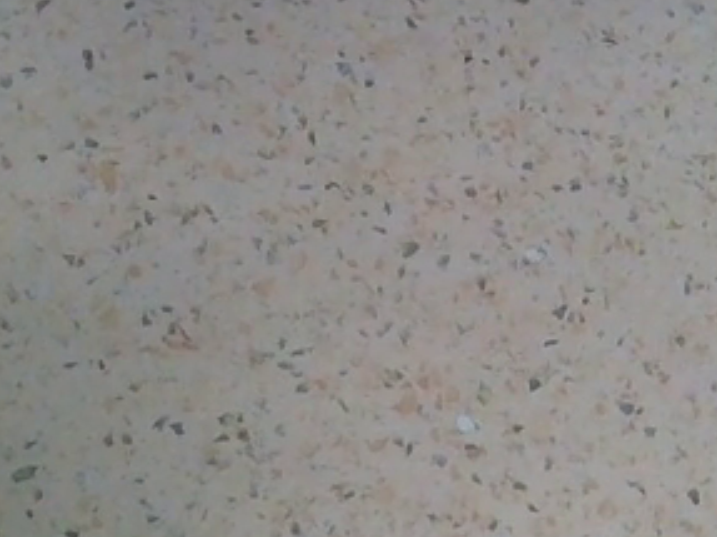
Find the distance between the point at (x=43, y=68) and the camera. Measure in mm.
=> Approximately 187 millimeters.
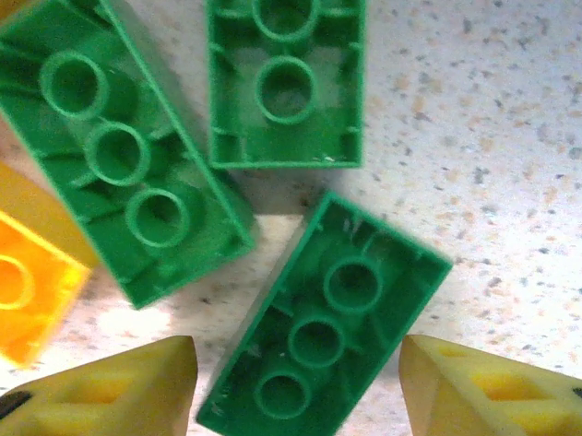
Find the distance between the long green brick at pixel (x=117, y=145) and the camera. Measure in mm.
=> Approximately 82 millimeters.
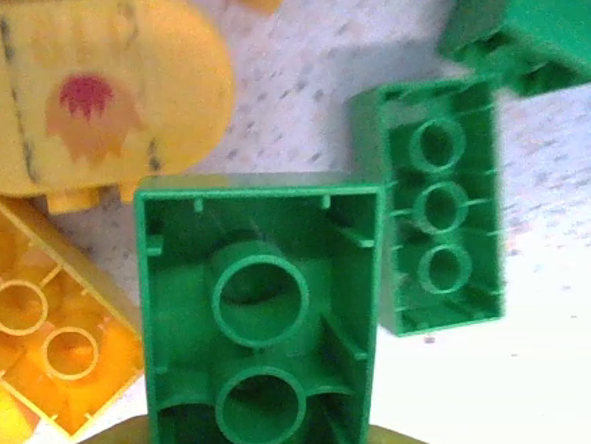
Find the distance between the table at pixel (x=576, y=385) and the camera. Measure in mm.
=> Approximately 179 millimeters.
